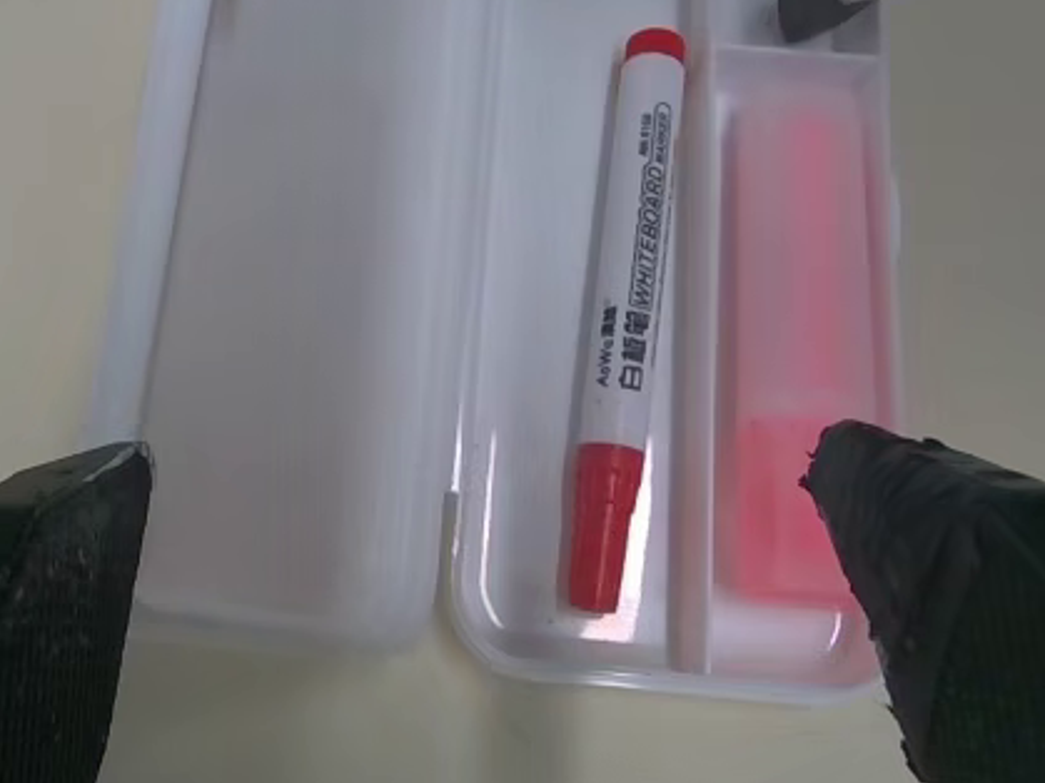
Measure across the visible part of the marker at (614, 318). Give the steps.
Physical span ≈ 1.4 cm
Opposite edges: (589, 316), (659, 324)
Apparent span = √((659 − 589)² + (324 − 316)²) = 70 px
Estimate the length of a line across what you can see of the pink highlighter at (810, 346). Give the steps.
Physical span ≈ 2.9 cm
Opposite edges: (734, 346), (871, 346)
Apparent span = 871 − 734 = 137 px
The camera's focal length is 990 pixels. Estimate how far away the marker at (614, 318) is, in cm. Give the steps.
Depth = focal length × physical span ÷ apparent span = 990 × 1.4 ÷ 70 = 19.8 cm
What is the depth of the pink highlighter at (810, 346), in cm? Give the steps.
Depth = focal length × physical span ÷ apparent span = 990 × 2.9 ÷ 137 = 21.0 cm
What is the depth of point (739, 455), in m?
0.19
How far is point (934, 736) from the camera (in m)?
0.08
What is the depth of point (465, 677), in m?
0.20
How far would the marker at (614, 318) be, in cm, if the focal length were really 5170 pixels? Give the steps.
Depth = focal length × physical span ÷ apparent span = 5170 × 1.4 ÷ 70 = 103.4 cm
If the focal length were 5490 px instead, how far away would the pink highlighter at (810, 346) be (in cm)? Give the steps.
Depth = focal length × physical span ÷ apparent span = 5490 × 2.9 ÷ 137 = 116.2 cm
